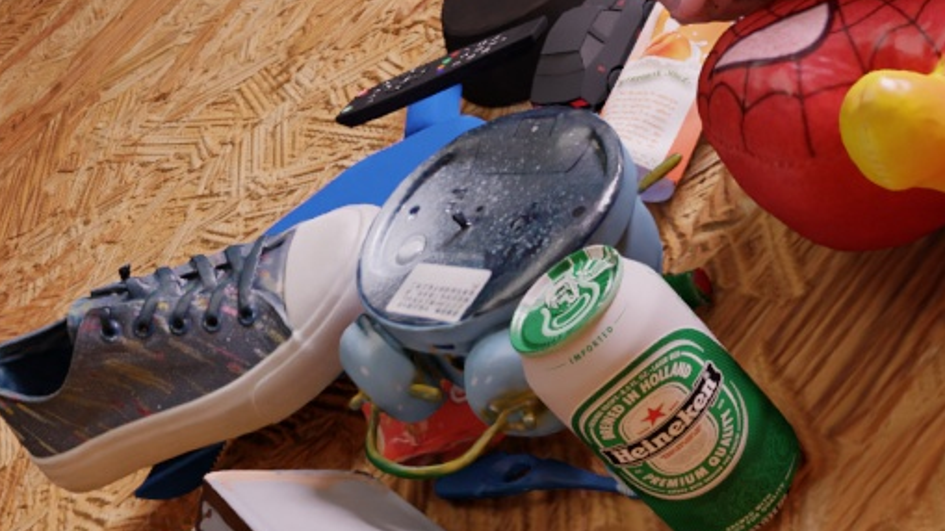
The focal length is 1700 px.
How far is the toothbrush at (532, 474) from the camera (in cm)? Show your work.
Edges: (433, 488), (616, 480)
Real size across the view ≈ 6.8 cm
Size in the image = √((616 − 433)² + (488 − 480)²) = 183 px
Distance = focal length × real size / size in the image = 1700 × 6.8 / 183 = 63.2 cm
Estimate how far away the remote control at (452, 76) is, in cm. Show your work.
Edges: (335, 118), (546, 29)
Real size across the view ≈ 12.1 cm
Size in the image = √((546 − 335)² + (118 − 29)²) = 229 px
Distance = focal length × real size / size in the image = 1700 × 12.1 / 229 = 89.8 cm
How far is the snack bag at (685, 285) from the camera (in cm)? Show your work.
Edges: (366, 432), (712, 300)
Real size across the view ≈ 15.0 cm
Size in the image = √((712 − 366)² + (432 − 300)²) = 370 px
Distance = focal length × real size / size in the image = 1700 × 15.0 / 370 = 68.9 cm
